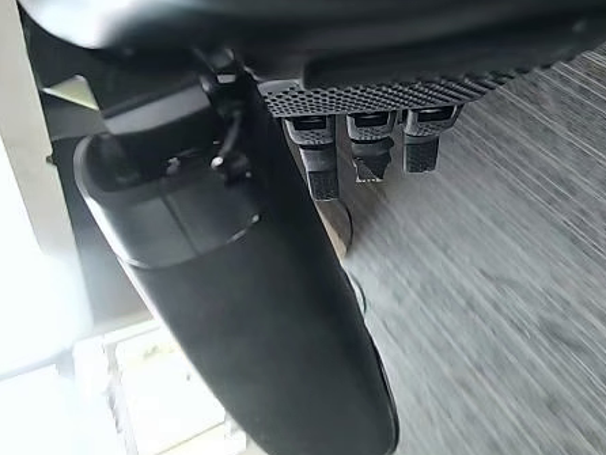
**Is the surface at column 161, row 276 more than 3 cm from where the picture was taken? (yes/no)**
Yes

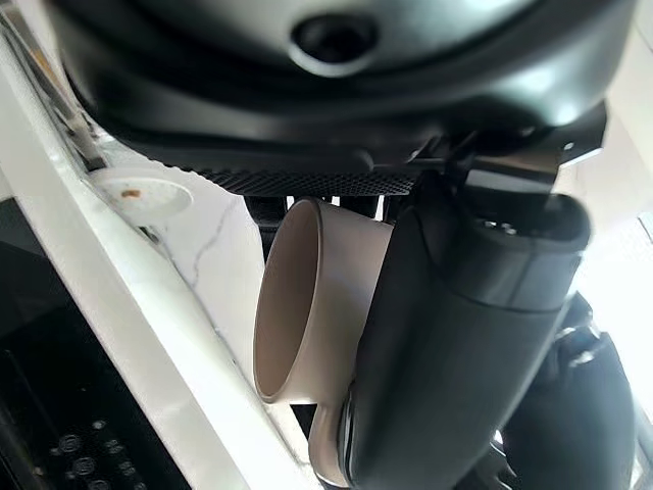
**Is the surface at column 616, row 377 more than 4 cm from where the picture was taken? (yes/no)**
Yes

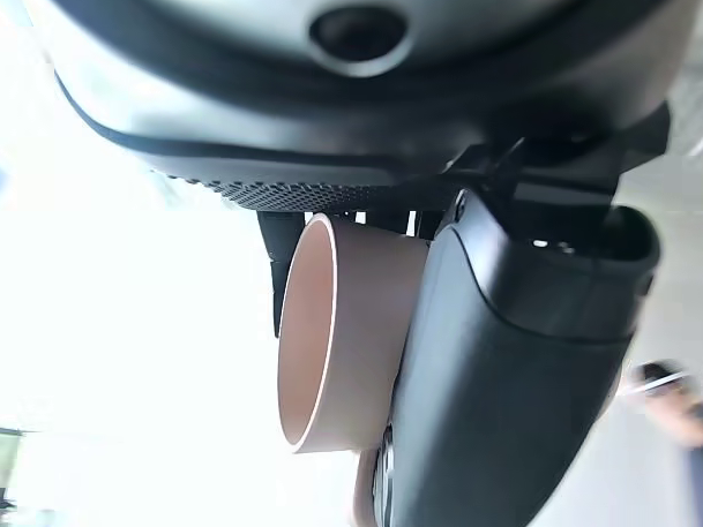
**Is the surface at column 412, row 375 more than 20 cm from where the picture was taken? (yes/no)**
No

